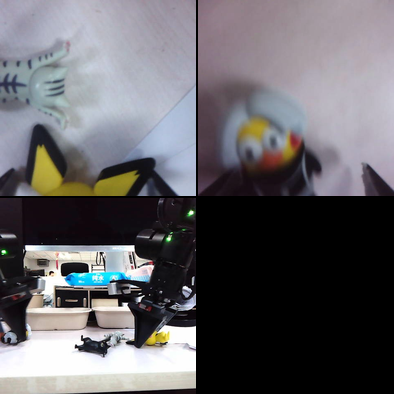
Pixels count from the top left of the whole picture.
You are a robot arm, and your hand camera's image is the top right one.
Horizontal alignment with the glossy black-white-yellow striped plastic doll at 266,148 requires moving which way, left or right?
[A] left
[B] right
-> A
